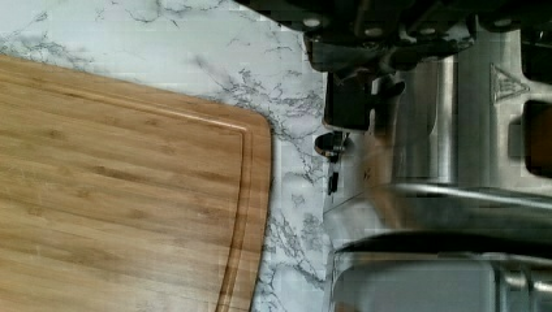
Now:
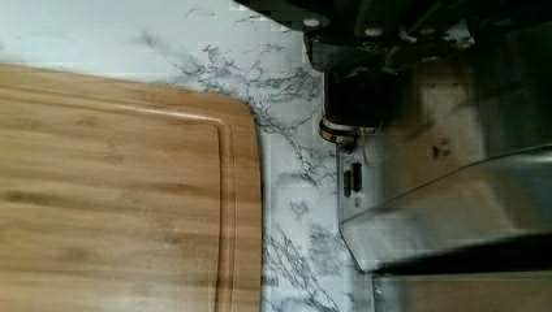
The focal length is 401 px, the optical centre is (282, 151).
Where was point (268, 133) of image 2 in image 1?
[281, 140]
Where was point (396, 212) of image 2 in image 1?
[349, 209]
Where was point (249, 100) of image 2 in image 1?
[269, 114]
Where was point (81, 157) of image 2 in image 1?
[146, 147]
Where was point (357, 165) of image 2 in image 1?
[336, 174]
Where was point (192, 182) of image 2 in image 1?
[220, 172]
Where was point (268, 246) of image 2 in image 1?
[271, 224]
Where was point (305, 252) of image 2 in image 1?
[298, 232]
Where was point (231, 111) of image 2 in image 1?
[254, 122]
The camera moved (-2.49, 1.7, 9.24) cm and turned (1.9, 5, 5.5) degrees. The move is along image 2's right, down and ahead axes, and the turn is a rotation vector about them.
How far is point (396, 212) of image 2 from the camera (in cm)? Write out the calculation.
In image 1: (349, 209)
Lens distortion: small
Corrected for the turn = (349, 209) rotated by (-1.9, -5, -5.5) degrees = (320, 217)
Parallax in x = 320 − 396 = -76 px
Pixels from centre = 320 − 282 = 38 px
Depth = (focal length × move right − pixels from centre × move ahead) / parallax = (401 × (-2.49) − 38 × 9.24) / (-76) = (-998.49 − 351.12) / (-76) = -1349.61 / (-76) = 17.8 cm
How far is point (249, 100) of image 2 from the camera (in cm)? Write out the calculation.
In image 1: (269, 114)
Lens distortion: small
Corrected for the turn = (269, 114) rotated by (-1.9, -5, -5.5) degrees = (231, 130)
Parallax in y = 130 − 100 = 30 px
Pixels from centre = 130 − 151 = -21 px
Depth = (focal length × move down − pixels from centre × move ahead) / parallax = (401 × 1.7 − (-21) × 9.24) / 30 = (681.7 − (-194.04)) / 30 = 875.74 / 30 = 29.2 cm
